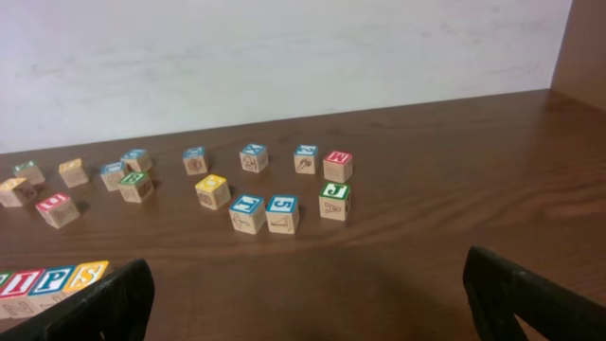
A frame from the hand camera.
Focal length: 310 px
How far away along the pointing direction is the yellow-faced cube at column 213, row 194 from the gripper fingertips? 10.1 inches
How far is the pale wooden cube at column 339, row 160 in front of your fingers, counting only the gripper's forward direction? 11.9 inches
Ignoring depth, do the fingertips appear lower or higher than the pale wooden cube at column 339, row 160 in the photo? lower
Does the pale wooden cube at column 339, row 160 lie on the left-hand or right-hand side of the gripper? right
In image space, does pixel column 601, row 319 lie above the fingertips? no
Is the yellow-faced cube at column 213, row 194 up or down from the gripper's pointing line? down
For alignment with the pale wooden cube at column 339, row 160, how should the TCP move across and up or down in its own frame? 2.0 inches to the right; 3.4 inches down
